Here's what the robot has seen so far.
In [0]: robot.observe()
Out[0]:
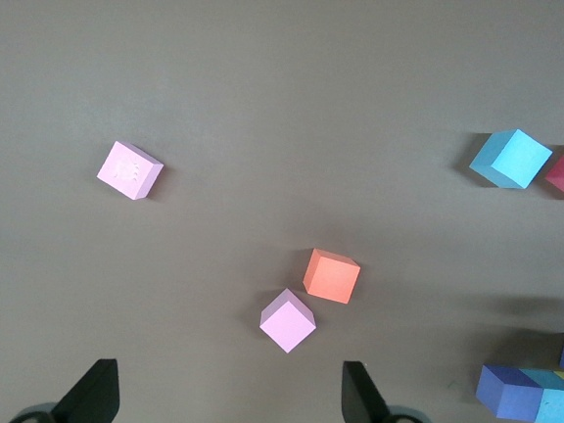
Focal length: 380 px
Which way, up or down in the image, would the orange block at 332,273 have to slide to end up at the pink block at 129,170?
up
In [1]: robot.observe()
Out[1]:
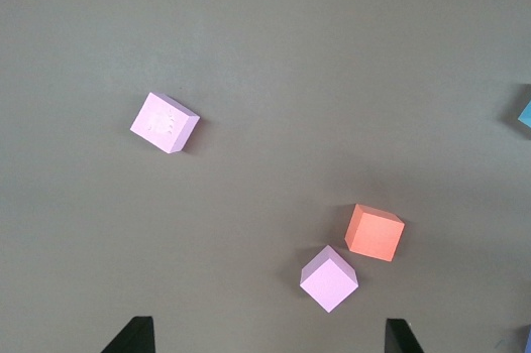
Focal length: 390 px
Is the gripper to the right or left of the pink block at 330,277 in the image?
left
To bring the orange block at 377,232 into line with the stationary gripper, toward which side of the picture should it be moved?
left
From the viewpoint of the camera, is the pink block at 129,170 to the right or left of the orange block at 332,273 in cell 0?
left
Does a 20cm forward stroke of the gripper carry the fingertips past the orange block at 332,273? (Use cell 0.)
nope
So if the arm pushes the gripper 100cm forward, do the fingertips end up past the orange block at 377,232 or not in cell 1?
yep
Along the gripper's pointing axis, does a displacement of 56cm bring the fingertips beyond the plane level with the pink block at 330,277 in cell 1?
yep
